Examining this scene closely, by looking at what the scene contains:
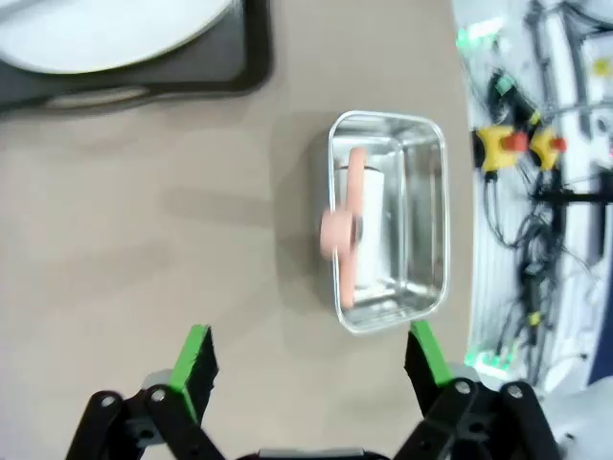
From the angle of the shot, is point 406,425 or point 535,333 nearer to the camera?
point 406,425

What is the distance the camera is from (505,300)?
2.319 ft

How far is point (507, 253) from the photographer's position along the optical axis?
69.2 centimetres

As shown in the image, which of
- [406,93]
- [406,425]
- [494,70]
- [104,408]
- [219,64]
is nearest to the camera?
[104,408]

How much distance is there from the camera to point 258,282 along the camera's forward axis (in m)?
0.30

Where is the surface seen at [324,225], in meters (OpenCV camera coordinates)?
(0.013, -0.007, 0.261)

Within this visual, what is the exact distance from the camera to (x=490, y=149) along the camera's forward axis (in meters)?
0.57

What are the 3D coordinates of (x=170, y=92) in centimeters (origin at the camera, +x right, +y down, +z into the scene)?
(-10.2, -10.7, 23.1)

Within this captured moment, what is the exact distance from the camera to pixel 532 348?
761 millimetres

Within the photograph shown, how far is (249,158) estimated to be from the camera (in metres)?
0.29

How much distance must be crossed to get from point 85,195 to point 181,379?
8.07 inches

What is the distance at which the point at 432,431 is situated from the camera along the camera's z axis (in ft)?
0.26

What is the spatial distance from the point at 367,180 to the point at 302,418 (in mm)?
251

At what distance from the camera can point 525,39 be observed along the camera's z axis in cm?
70.4

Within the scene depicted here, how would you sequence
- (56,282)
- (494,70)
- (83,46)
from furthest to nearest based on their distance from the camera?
(494,70) → (56,282) → (83,46)

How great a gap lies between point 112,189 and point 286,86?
0.573 ft

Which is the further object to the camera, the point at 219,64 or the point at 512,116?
the point at 512,116

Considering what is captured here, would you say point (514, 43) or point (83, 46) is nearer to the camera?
point (83, 46)

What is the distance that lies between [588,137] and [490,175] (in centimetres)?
61.0

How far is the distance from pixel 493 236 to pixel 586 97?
0.68m

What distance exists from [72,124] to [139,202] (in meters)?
0.09

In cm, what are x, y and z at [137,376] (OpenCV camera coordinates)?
(-14.8, 12.3, 26.3)

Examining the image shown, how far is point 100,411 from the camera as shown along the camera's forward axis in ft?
0.26
